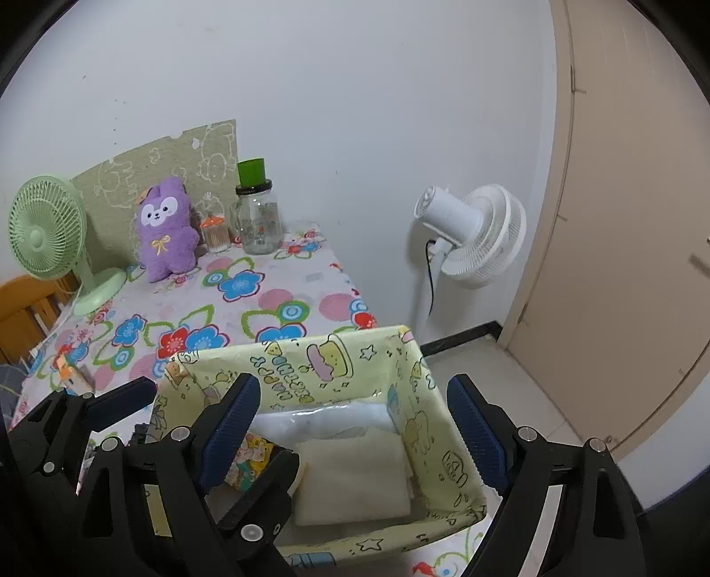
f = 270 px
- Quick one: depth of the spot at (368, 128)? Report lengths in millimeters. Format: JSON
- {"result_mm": 564}
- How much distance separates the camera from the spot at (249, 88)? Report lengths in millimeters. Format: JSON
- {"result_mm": 421}
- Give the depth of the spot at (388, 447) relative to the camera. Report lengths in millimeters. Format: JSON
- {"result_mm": 189}
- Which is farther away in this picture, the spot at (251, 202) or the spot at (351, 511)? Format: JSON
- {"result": "spot at (251, 202)"}
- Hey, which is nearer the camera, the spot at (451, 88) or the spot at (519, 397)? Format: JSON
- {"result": "spot at (451, 88)"}
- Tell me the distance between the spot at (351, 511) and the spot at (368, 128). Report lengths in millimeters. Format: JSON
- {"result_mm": 708}
